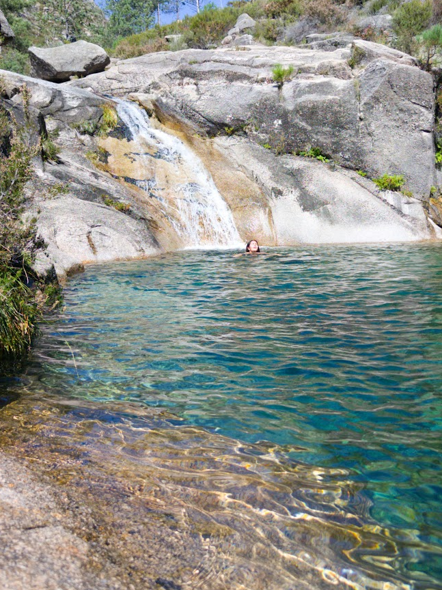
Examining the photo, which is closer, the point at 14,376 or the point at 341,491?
the point at 341,491

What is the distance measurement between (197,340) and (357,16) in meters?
23.8

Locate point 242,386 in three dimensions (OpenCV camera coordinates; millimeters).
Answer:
(194, 825, 4903)

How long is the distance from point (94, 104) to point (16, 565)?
56.3ft

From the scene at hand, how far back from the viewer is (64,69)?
69.8 feet

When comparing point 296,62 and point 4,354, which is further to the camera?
point 296,62

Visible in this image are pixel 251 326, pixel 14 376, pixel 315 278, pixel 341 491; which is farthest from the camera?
pixel 315 278

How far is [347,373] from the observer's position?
5.03 metres

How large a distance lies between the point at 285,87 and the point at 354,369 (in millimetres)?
15379

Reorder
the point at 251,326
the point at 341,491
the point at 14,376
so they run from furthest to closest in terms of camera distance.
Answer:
the point at 251,326 > the point at 14,376 > the point at 341,491

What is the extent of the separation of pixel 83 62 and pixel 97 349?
18726 mm

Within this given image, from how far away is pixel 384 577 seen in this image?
8.38 ft

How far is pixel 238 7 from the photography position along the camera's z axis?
93.9ft

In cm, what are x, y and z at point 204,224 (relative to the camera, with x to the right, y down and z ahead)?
(-51, -221, 1655)

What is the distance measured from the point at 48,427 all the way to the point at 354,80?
55.8ft

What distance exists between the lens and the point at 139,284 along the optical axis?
387 inches

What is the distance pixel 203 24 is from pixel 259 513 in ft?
96.8

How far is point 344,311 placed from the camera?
7364 mm

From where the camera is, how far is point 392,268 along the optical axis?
1087cm

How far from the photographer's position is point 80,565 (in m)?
2.26

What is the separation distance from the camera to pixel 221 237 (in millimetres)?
16546

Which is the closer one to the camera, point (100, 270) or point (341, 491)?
point (341, 491)

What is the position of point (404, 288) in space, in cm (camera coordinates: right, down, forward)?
(303, -11, 878)
